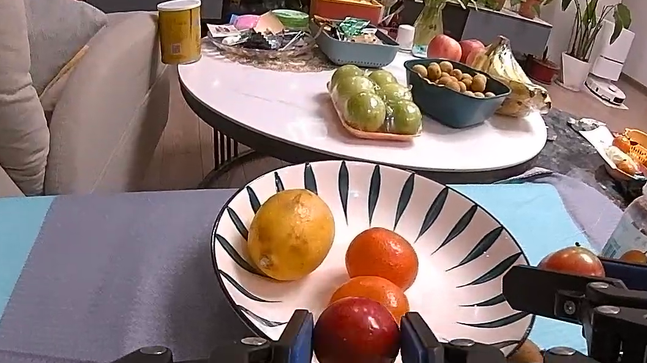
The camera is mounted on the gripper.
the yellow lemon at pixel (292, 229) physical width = 43 mm.
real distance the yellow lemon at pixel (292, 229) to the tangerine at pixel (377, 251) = 45 mm.
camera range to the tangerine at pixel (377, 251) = 238 mm.
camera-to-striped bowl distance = 296 mm.
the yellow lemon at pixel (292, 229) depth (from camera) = 233 mm.
